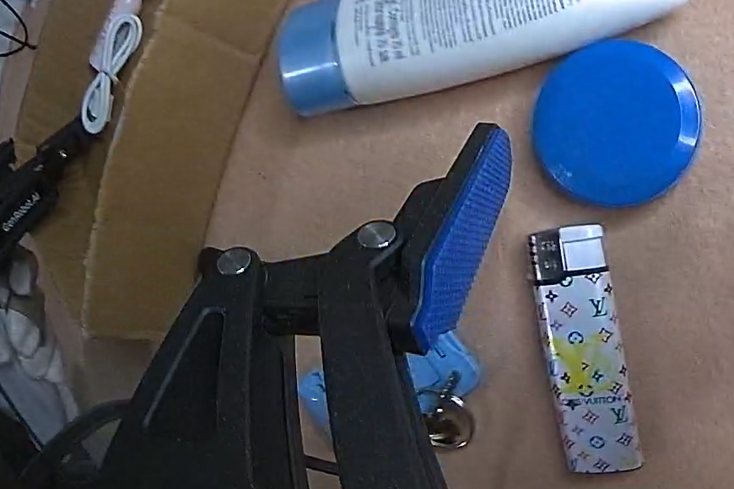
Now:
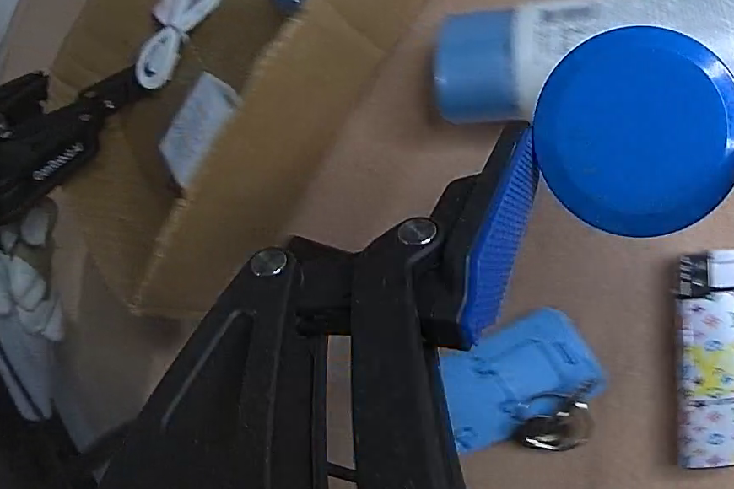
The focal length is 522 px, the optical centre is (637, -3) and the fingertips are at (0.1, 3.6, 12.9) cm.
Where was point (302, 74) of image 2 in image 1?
[172, 90]
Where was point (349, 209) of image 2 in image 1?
[251, 214]
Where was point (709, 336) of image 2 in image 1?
[569, 327]
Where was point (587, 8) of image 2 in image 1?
out of view
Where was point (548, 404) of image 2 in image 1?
[428, 400]
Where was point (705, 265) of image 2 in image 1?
[557, 246]
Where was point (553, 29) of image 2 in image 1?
[369, 4]
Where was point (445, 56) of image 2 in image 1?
[285, 51]
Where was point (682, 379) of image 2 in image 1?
[551, 375]
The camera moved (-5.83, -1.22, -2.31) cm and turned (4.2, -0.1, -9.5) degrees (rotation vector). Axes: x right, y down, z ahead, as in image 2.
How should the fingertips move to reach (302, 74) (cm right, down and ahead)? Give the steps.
In image 1: (172, 90)
Lens distortion: too large to triangulate
Depth by eye ≈ 15.6 cm
Right of the camera ≈ -11.9 cm
Down from the camera ≈ 2.7 cm
Offset = (right, down, depth) − fingertips = (-11.9, 2.7, 15.6) − (0.1, 3.6, 12.9) = (-12.0, -0.9, 2.7) cm
Between the fingers? no
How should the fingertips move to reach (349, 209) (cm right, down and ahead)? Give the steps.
In image 1: (251, 214)
Lens distortion: too large to triangulate
Depth by eye ≈ 17.6 cm
Right of the camera ≈ -11.7 cm
Down from the camera ≈ 8.6 cm
Offset = (right, down, depth) − fingertips = (-11.7, 8.6, 17.6) − (0.1, 3.6, 12.9) = (-11.8, 5.0, 4.7) cm
Between the fingers? no
